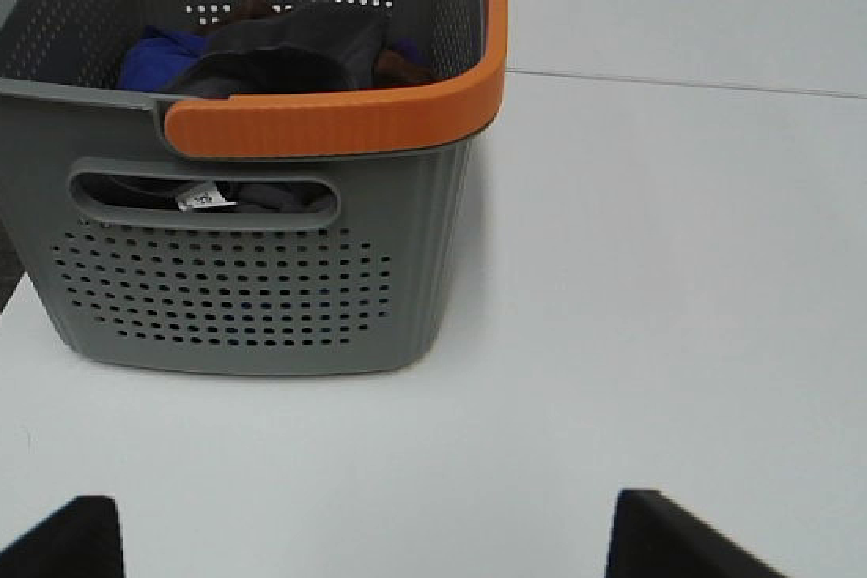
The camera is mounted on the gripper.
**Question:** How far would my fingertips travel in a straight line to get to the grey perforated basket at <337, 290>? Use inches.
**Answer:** 11.2 inches.

